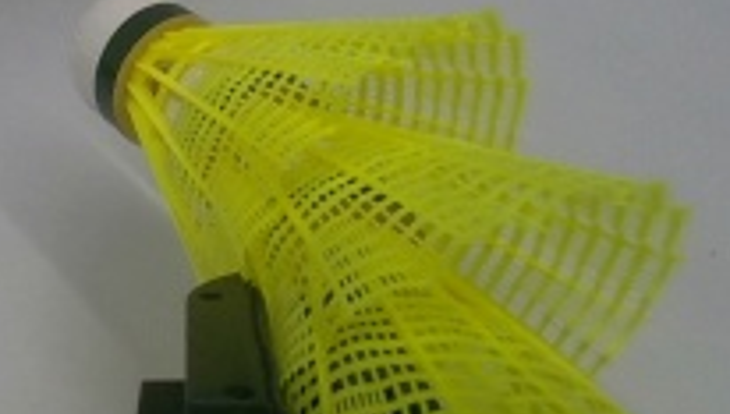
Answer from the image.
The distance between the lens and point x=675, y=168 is twenty-one centimetres.
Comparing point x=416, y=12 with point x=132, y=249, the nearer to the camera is point x=132, y=249.
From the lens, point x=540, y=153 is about twenty-one centimetres away.
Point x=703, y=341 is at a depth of eighteen centimetres.
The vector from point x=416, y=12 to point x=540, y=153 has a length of six centimetres.
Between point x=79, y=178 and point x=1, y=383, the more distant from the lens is point x=79, y=178.
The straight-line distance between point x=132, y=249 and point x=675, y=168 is fourteen centimetres.
